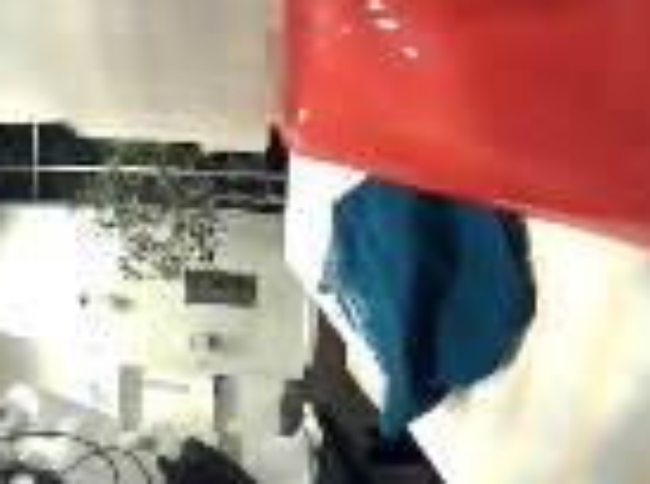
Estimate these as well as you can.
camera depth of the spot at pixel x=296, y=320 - 12.5 feet
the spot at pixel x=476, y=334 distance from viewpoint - 1.0 feet
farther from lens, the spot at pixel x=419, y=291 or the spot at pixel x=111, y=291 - The spot at pixel x=111, y=291
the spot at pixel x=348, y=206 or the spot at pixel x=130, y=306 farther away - The spot at pixel x=130, y=306
